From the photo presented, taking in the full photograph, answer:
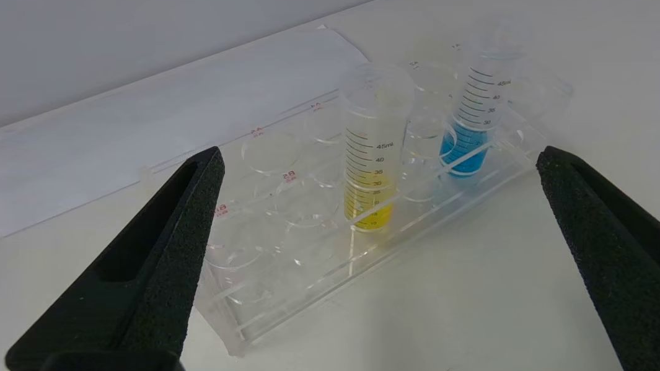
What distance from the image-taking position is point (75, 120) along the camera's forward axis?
1.059ft

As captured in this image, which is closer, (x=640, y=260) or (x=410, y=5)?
(x=640, y=260)

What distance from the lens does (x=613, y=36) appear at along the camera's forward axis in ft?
1.293

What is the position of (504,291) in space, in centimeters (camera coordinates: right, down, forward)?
(10.5, 6.4, 23.7)

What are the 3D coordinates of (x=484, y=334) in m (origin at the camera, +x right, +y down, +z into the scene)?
(0.087, 0.084, 0.223)

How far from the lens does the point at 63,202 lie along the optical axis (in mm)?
278

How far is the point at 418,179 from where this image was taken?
0.926ft

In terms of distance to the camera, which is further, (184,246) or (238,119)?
(238,119)

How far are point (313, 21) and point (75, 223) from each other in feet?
0.923

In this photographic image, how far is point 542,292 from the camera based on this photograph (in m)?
0.236

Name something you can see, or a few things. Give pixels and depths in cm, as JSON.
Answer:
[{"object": "white sheet", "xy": [142, 118], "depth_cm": 32.5}]

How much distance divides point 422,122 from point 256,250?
164 mm

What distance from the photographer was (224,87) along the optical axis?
345 millimetres

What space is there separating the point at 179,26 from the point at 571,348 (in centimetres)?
37.2

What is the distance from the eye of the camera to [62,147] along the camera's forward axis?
0.307 meters

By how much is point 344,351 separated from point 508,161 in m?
0.182

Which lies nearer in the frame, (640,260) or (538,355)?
(640,260)

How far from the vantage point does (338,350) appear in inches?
8.66
